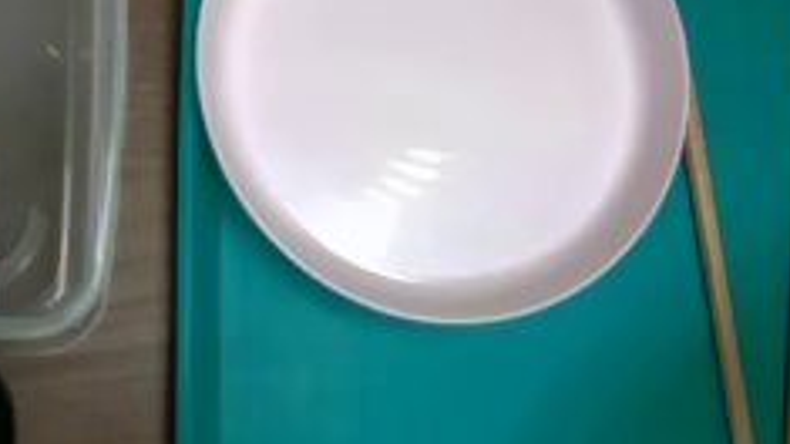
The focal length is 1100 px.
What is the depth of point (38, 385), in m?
0.383
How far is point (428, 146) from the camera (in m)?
0.411
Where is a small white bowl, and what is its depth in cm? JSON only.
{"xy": [438, 28], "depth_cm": 41.5}
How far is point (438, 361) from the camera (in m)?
0.409
